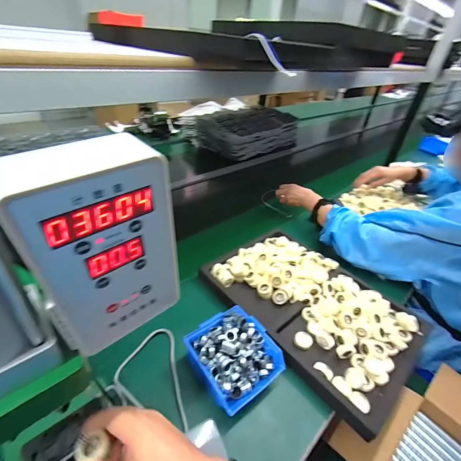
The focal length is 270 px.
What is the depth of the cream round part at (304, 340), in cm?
51.5
